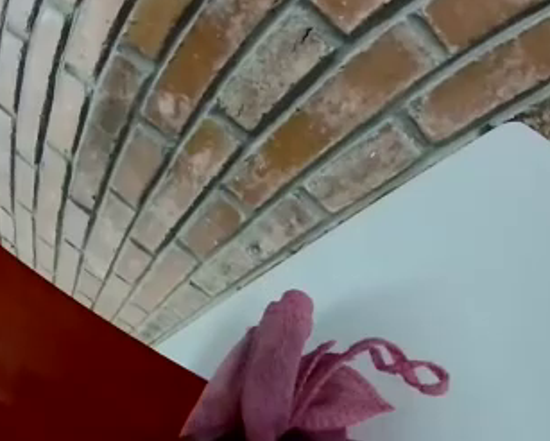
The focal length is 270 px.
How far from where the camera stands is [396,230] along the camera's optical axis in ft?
0.768

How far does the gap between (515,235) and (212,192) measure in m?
0.289

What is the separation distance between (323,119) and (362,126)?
36mm

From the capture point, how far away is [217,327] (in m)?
0.391

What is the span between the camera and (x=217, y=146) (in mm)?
288

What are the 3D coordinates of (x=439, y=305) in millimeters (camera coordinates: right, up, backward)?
(109, -50, -155)

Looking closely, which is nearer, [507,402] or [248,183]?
[507,402]

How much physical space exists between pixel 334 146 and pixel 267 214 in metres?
0.109

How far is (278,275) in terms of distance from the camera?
0.346 meters

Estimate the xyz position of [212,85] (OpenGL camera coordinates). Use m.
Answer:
(-0.057, 0.130, -0.254)

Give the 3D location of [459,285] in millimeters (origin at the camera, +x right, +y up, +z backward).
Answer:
(120, -36, -152)

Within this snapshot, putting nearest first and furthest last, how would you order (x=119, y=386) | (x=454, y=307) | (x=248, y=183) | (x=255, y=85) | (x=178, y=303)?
(x=119, y=386) < (x=454, y=307) < (x=255, y=85) < (x=248, y=183) < (x=178, y=303)

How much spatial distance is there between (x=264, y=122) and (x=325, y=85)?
0.214 ft

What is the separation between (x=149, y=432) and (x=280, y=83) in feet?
0.880

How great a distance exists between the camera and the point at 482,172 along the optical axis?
19.3 cm

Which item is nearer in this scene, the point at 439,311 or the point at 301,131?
the point at 439,311

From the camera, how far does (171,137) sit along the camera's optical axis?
29.1 centimetres

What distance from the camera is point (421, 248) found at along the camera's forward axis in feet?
0.652

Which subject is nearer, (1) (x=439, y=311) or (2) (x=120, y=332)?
(2) (x=120, y=332)

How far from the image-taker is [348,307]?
22.3 cm

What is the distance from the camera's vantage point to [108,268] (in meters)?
0.456

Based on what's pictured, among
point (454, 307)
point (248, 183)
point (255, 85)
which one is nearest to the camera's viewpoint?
point (454, 307)

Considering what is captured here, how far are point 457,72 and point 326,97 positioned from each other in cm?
11.2
